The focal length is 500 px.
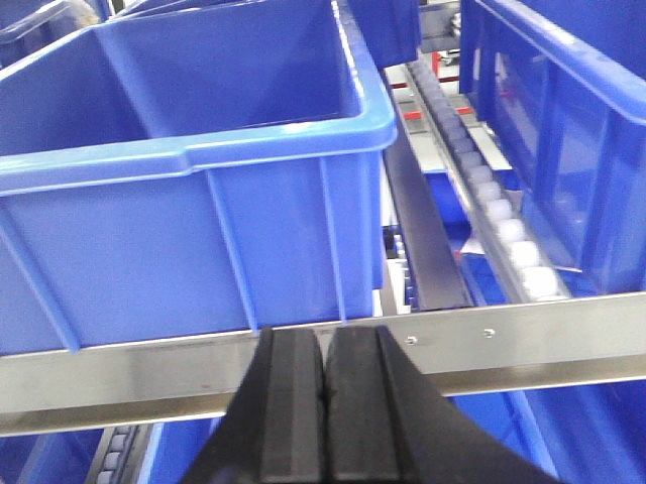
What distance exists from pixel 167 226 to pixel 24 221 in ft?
0.272

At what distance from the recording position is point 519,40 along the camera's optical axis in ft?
1.520

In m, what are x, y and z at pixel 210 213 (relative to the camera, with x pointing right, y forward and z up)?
(-0.069, 0.308, 0.008)

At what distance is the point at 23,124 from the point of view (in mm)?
498

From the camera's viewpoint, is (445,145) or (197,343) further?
(445,145)

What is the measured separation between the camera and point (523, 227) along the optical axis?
46.0cm

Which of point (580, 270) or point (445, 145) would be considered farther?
point (445, 145)

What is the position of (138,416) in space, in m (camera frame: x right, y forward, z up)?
(-0.148, 0.408, -0.155)

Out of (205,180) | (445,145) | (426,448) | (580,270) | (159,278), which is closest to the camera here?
(426,448)

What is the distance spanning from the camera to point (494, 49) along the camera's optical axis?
1.806ft

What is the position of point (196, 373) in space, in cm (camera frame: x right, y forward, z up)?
(-9.6, 38.4, -11.3)

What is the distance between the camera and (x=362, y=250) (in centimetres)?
33.8

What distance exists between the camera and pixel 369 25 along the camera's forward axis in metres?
0.793

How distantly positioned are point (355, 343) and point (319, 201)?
0.210 m

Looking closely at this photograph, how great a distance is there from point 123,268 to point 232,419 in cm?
27.5

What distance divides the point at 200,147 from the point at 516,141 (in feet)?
1.185

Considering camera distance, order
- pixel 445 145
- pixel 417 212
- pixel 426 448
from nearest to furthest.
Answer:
1. pixel 426 448
2. pixel 417 212
3. pixel 445 145

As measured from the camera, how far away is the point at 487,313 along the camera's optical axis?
0.363 metres

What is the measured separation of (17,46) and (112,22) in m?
0.151

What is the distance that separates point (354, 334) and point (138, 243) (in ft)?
0.801

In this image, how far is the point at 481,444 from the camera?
7.1 centimetres

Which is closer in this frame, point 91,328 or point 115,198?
point 115,198

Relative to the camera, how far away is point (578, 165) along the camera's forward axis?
1.231 ft
